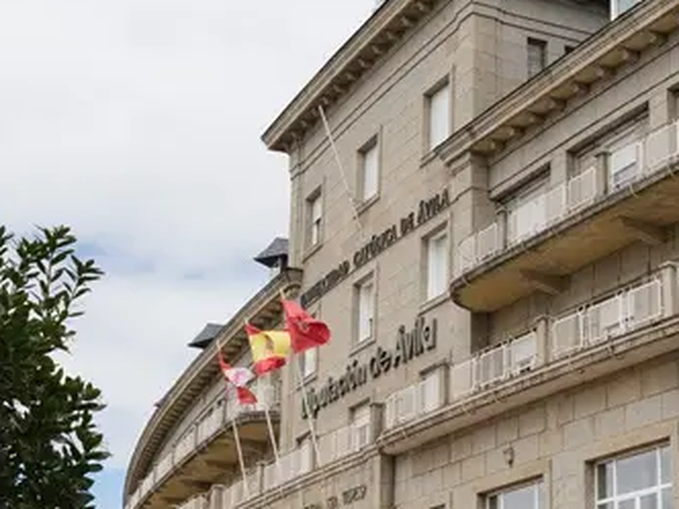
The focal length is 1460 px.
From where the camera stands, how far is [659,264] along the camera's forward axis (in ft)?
74.7

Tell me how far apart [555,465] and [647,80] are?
259 inches

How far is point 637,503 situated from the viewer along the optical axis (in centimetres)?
2070

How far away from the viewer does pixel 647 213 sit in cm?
2243

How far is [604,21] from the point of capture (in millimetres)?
30110

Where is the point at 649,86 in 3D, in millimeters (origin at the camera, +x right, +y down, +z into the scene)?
(5076, -2736, 23908)

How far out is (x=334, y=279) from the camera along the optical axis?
3291 centimetres

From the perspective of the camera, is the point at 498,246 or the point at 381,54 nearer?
the point at 498,246

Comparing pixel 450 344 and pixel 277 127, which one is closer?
pixel 450 344

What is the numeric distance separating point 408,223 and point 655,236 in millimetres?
7755

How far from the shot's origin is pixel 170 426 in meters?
55.0

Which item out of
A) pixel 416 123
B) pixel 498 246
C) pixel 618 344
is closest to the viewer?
pixel 618 344

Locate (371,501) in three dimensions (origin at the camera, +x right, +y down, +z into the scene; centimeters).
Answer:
(59, 459, 2680)

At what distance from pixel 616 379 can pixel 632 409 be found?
0.65 metres

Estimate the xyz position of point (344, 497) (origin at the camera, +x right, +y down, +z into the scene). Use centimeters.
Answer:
(10, 471, 2802)

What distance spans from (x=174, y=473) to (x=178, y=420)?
1116cm

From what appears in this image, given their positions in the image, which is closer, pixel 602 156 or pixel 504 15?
pixel 602 156

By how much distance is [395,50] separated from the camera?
31.7 metres

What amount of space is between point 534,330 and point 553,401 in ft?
3.93

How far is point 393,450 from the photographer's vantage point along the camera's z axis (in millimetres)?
26457

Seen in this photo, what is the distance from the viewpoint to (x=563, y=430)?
22.3 metres

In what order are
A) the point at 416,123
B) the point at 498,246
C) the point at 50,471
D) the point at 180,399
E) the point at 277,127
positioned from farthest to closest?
the point at 180,399
the point at 277,127
the point at 416,123
the point at 498,246
the point at 50,471

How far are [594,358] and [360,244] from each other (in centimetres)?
1130
